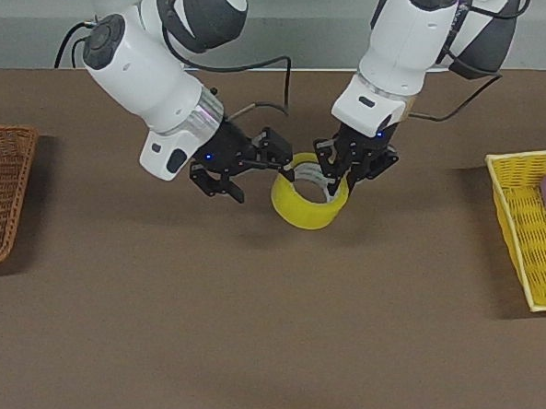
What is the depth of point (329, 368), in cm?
86.4
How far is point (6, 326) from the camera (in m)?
0.898
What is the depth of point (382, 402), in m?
0.837
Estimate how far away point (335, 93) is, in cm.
121.0
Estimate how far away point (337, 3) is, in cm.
186.7
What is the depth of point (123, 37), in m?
0.625
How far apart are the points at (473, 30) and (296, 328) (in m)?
0.516
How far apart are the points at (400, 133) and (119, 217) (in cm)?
57.4
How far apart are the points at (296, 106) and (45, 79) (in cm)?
54.4
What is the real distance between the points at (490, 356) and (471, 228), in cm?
23.2
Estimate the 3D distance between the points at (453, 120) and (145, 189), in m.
0.636
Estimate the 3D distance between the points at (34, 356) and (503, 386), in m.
0.714
